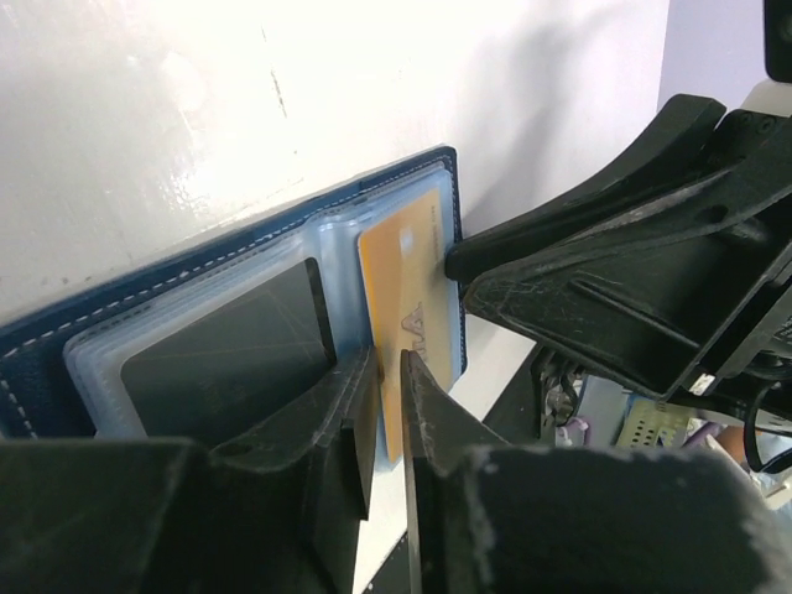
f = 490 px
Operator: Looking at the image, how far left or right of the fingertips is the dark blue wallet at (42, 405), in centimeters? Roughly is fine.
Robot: left: 6 cm
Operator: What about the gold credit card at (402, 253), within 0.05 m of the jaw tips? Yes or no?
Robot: yes
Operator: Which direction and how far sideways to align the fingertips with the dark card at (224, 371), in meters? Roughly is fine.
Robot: left: 0.04 m
